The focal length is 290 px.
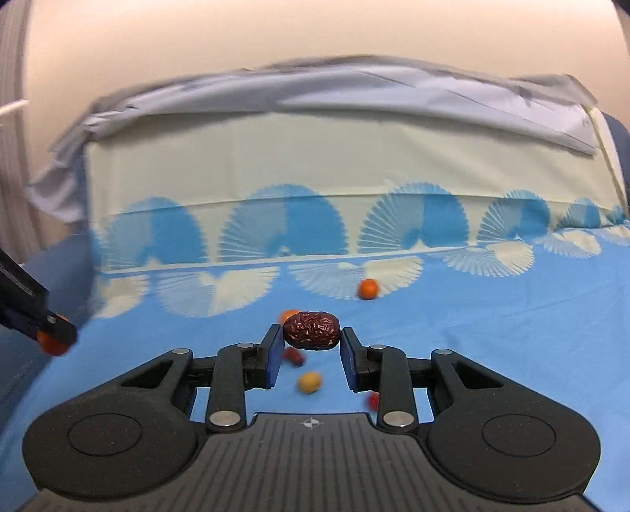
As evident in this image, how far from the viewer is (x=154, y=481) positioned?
35 millimetres

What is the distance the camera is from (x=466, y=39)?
0.599 metres

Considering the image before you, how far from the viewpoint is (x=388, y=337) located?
39.4 centimetres

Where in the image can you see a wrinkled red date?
(311, 330)

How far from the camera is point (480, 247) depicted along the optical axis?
23.89 inches

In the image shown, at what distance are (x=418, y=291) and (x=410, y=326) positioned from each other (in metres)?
0.099

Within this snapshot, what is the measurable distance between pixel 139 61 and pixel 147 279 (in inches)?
25.27

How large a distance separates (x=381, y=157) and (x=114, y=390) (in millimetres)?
621

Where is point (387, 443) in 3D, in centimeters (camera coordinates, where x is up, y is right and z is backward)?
(-3.6, 1.5, -4.9)

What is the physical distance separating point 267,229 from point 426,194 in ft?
1.166

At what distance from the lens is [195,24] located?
57.2 centimetres

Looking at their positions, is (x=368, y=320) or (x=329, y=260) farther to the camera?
(x=329, y=260)

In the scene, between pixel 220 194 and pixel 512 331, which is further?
pixel 220 194

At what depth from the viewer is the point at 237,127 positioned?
0.561 metres

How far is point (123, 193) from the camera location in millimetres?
568

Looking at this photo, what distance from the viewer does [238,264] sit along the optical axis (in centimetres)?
62.1

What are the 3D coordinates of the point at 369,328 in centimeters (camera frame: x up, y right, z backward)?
(-9.4, 8.3, -42.0)

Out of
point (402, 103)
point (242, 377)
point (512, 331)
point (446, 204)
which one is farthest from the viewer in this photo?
point (446, 204)
